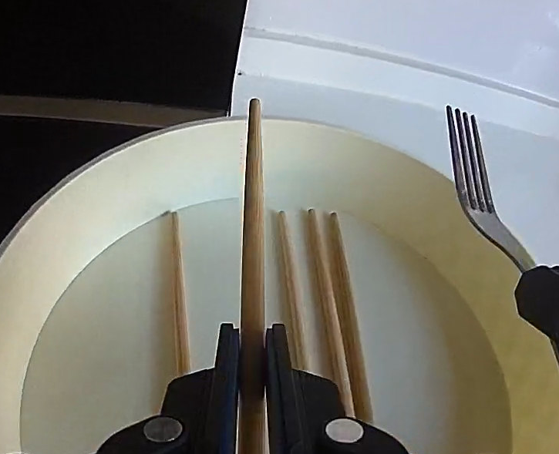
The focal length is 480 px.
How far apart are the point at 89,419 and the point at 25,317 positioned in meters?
0.057

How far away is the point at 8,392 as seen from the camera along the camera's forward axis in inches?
7.03

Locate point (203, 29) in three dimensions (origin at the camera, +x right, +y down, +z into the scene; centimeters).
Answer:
(-5.0, -13.2, 29.4)

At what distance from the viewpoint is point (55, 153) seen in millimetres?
310

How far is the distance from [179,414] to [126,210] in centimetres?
18.0

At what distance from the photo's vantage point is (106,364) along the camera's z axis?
0.212 m

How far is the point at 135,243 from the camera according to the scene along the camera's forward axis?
0.833 ft

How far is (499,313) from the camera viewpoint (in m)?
0.259

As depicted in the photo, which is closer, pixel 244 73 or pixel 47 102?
pixel 47 102

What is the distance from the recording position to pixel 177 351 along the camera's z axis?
0.734 feet

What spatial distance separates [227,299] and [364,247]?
3.58 inches

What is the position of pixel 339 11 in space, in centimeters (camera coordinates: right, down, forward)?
(5.3, -18.2, 37.0)

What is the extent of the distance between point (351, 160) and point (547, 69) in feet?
0.977

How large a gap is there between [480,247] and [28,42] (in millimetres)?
332

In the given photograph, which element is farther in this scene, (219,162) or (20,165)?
(20,165)

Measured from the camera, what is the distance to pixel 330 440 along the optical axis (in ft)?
0.241

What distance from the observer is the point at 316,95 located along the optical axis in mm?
407

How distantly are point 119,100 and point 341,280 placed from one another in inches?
8.40

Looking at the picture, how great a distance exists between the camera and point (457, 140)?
0.182 m

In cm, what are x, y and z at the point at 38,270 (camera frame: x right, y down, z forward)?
(-11.2, 2.1, 20.1)

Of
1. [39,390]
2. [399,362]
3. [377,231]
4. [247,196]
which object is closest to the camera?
[247,196]

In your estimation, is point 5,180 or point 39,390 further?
point 5,180

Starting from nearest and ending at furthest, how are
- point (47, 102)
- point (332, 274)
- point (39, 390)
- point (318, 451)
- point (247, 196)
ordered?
point (318, 451), point (247, 196), point (39, 390), point (332, 274), point (47, 102)
